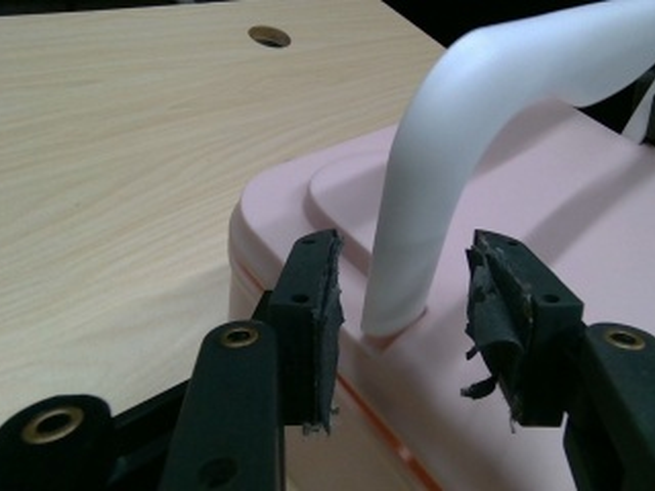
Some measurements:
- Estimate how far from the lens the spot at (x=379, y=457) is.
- 14.9 centimetres
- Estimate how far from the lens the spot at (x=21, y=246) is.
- 29.1 centimetres
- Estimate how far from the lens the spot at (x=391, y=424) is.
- 12.3 centimetres
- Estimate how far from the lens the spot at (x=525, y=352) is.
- 7.4 centimetres
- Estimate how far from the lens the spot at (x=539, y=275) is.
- 8.1 centimetres
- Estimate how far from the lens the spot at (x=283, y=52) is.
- 51.4 centimetres
